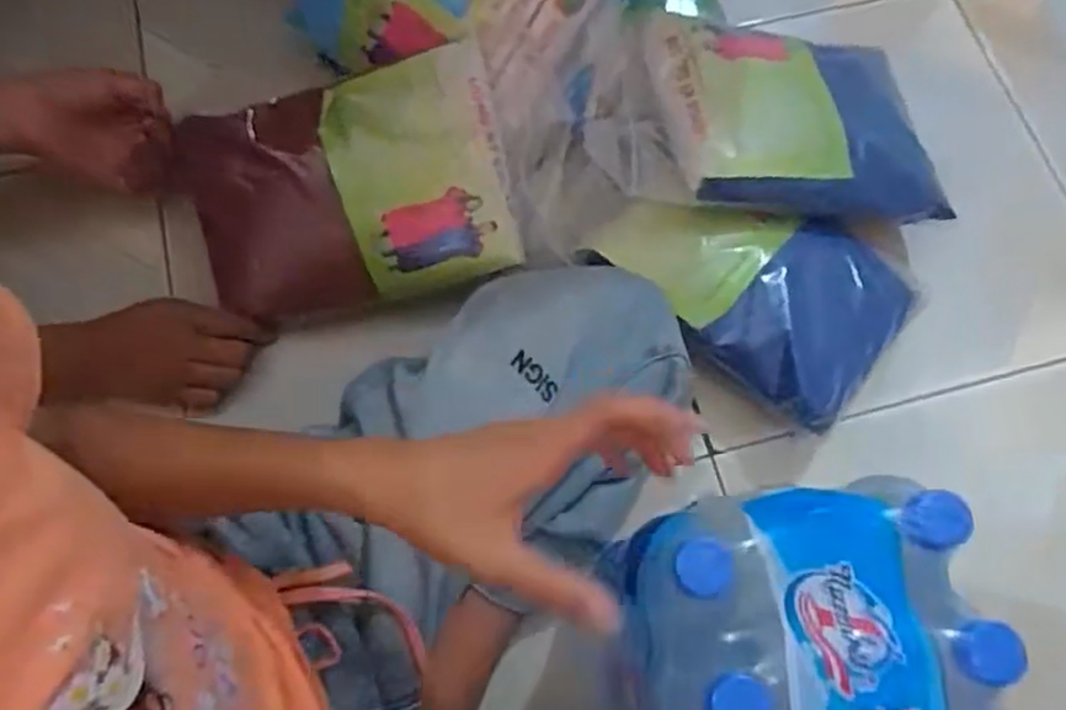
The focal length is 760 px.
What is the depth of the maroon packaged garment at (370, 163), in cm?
60.0
